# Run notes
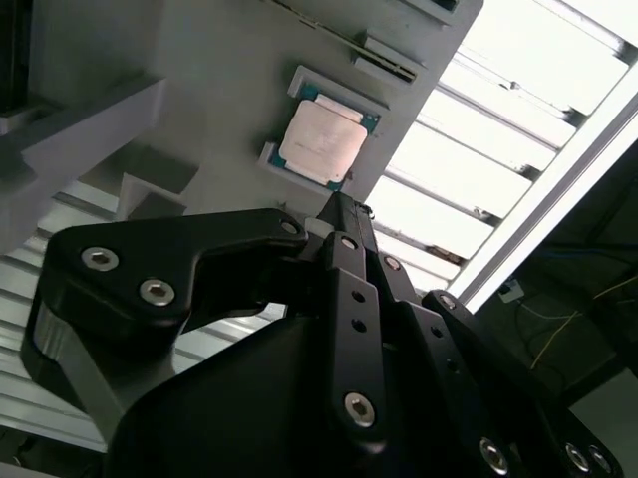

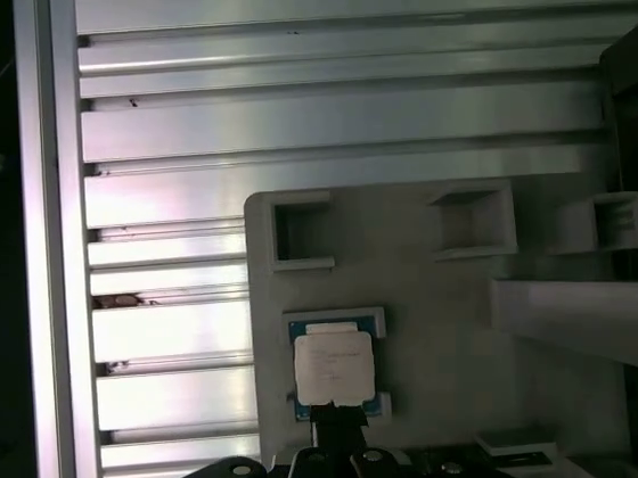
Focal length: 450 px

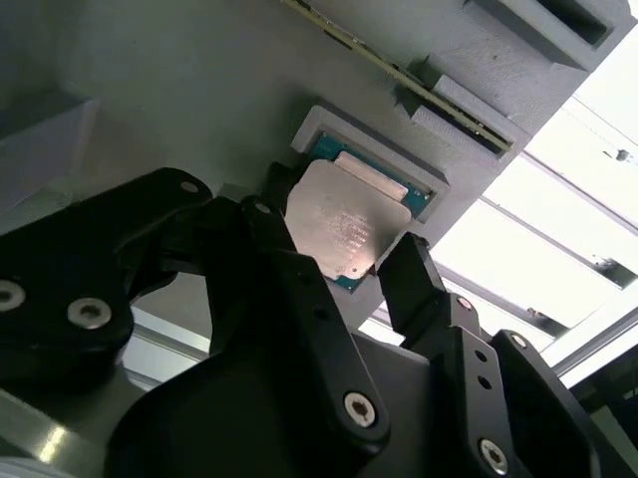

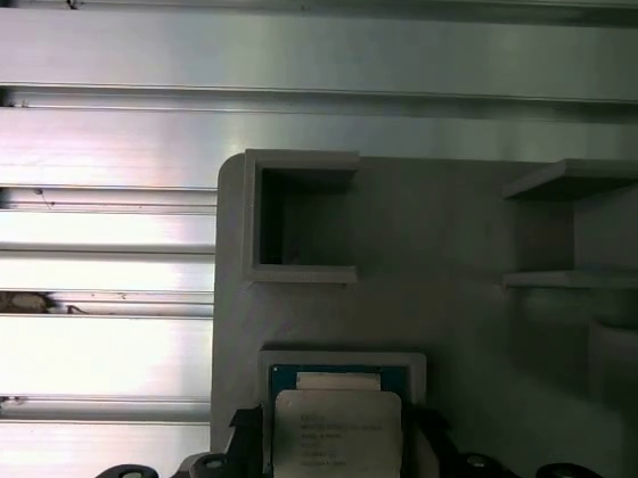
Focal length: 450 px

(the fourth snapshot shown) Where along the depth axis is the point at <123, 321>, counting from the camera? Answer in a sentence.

Relative to the camera, the point at <123, 321> sits at a depth of 16.9 centimeters.

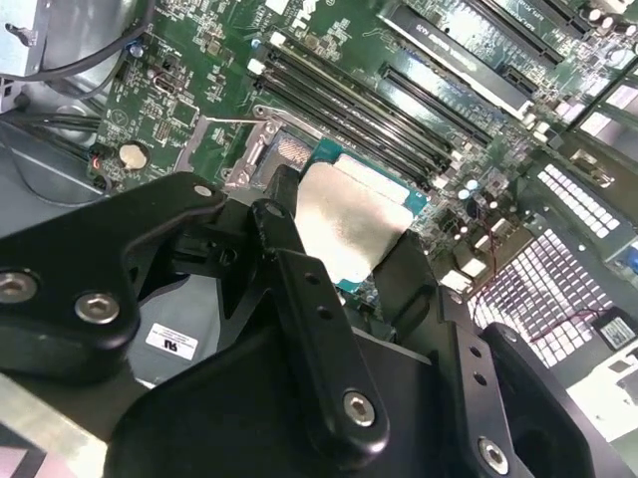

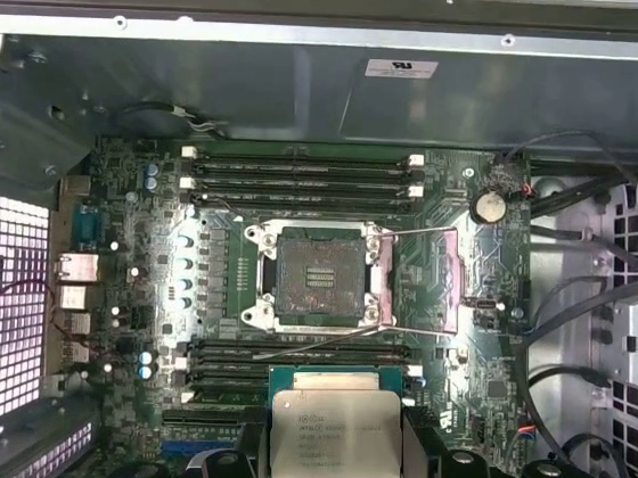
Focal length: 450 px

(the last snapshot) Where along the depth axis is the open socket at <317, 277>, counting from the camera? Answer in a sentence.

Relative to the camera, the open socket at <317, 277> sits at a depth of 30.2 centimeters.

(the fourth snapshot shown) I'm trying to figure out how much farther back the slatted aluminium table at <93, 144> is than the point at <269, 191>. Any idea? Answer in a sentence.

The range offset of the slatted aluminium table at <93, 144> beyond the point at <269, 191> is 2.6 centimeters.

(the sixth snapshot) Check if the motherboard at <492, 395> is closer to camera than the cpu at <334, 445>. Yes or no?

no

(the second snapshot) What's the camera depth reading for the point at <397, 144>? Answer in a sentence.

The point at <397, 144> is at a depth of 27.7 centimeters.

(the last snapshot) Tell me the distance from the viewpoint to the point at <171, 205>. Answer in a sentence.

From the lens, the point at <171, 205> is about 30.5 centimeters away.

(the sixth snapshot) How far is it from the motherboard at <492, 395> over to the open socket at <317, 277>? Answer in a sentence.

The vector from the motherboard at <492, 395> to the open socket at <317, 277> has a length of 14.4 centimeters.

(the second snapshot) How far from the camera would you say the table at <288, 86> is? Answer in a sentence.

The table at <288, 86> sits 27.7 centimeters from the camera.

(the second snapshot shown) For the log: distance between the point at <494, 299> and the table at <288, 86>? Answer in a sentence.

Measured point to point, the point at <494, 299> and the table at <288, 86> are 17.7 centimeters apart.

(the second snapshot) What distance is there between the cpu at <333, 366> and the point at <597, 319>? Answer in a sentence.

The distance from the cpu at <333, 366> to the point at <597, 319> is 12.9 centimeters.

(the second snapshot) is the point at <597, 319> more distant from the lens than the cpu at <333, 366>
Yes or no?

no

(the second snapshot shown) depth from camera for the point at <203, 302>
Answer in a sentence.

The point at <203, 302> is at a depth of 26.5 centimeters.

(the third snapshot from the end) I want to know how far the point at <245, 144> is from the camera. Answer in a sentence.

The depth of the point at <245, 144> is 17.5 centimeters.

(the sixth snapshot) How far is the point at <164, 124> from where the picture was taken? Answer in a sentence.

The distance from the camera to the point at <164, 124> is 28.4 centimeters.

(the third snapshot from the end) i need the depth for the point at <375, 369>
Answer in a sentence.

The point at <375, 369> sits 15.4 centimeters from the camera.

